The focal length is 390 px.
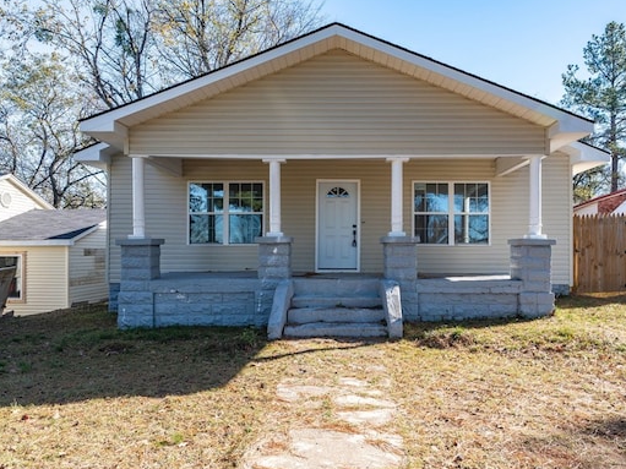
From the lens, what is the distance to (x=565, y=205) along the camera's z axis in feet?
28.8

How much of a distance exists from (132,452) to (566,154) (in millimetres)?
9877

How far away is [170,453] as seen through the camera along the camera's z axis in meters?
2.76

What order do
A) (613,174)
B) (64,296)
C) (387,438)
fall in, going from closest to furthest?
(387,438) → (64,296) → (613,174)

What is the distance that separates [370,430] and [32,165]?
27.0 meters

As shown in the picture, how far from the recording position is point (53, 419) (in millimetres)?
3433

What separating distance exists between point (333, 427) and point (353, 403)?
1.73 ft

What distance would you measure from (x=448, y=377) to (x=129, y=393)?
3328 millimetres

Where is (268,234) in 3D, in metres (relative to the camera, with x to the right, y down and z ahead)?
(-0.76, 0.00, 7.00)

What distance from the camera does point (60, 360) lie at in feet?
17.4

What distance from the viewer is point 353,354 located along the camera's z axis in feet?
16.9

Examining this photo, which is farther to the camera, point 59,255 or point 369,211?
point 59,255

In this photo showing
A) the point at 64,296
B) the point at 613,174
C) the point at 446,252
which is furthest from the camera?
the point at 613,174

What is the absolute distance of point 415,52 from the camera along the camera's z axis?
6.57 meters

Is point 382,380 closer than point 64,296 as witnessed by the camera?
Yes

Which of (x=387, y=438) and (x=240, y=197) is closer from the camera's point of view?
(x=387, y=438)

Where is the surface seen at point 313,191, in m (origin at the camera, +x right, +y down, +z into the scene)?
(0.02, -0.99, 9.14)

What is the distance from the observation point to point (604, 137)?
72.9 ft

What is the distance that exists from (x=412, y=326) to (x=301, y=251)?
357 cm

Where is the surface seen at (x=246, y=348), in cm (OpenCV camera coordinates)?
(-91, 158, 548)

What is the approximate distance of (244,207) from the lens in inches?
370

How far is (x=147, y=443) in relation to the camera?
291 centimetres

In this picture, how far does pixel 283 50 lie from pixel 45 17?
15.4 metres
